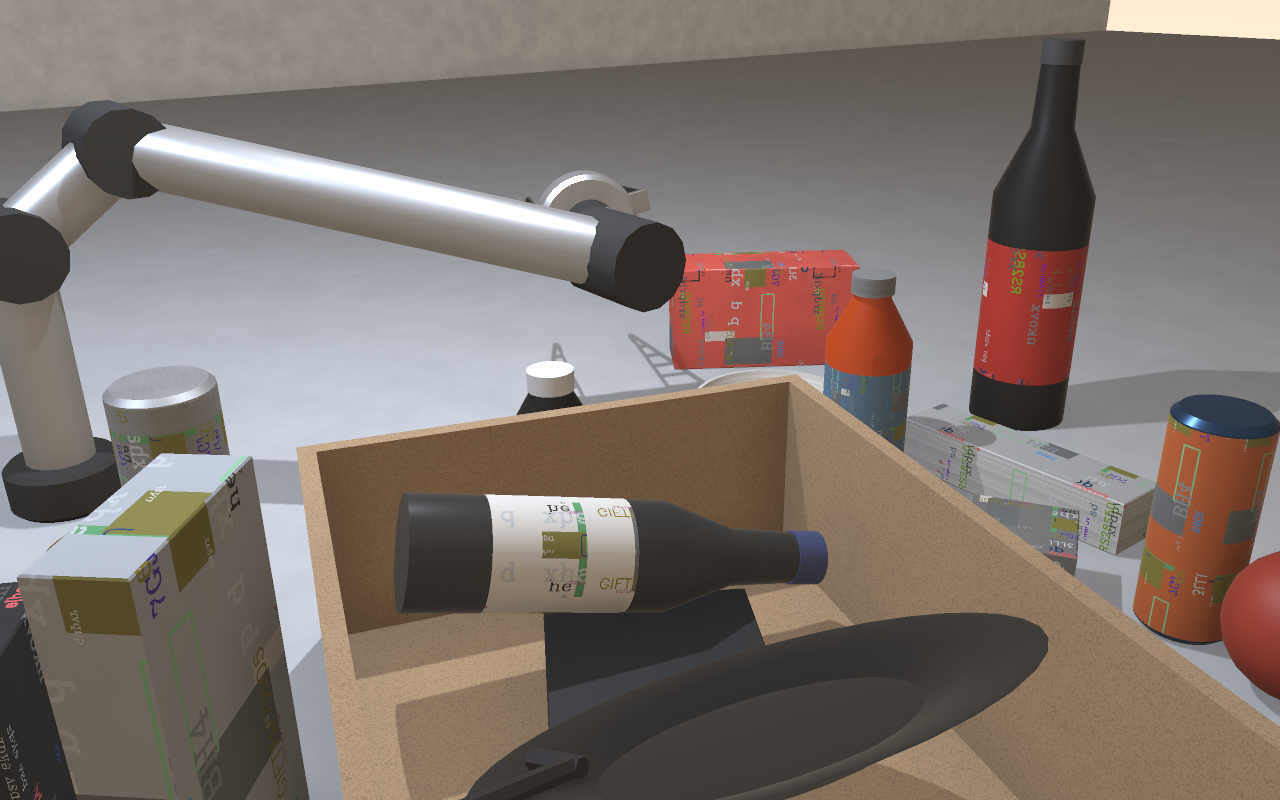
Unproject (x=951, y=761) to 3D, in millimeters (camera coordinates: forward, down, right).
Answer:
(516, 174, 150)

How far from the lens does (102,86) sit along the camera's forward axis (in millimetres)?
2982

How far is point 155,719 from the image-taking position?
36.1 centimetres

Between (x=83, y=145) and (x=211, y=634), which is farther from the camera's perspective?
(x=83, y=145)

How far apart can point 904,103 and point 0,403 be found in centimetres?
234.1

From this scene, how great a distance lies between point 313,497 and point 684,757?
0.740ft

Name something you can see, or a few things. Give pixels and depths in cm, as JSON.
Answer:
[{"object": "bottle", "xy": [1036, 258], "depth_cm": 82.3}, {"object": "box", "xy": [1031, 474], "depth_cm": 73.0}]

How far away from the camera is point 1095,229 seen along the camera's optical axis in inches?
59.17

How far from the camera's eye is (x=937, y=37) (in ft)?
15.12

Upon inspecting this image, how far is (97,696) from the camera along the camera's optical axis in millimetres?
360

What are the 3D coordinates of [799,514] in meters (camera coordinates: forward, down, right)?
(0.671, 0.072, 0.100)

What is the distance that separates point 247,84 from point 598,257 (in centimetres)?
286.2

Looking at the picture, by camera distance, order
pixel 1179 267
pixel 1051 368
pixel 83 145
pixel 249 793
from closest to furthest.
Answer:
pixel 249 793 → pixel 83 145 → pixel 1051 368 → pixel 1179 267

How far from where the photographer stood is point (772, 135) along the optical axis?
7.610 feet

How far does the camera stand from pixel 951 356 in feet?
3.41

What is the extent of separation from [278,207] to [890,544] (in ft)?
1.48

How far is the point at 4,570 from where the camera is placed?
696 mm

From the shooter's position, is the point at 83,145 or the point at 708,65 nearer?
the point at 83,145
